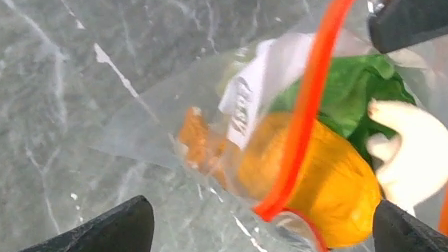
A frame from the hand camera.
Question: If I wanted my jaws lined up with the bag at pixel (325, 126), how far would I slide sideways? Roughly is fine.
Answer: right: 3 cm

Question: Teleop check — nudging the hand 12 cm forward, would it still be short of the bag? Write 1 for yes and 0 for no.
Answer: 0

